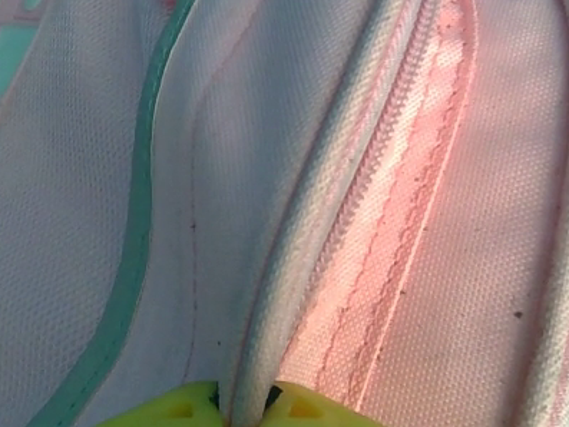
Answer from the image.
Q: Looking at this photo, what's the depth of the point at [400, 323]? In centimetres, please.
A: 10.9 cm.
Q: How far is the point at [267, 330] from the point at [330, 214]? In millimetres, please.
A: 20 mm.
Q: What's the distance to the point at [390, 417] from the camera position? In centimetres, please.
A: 10.1 cm.
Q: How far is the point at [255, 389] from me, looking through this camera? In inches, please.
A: 3.0 in.
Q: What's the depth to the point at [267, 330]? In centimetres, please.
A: 7.9 cm.
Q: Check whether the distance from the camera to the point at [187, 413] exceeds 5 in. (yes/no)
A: No.
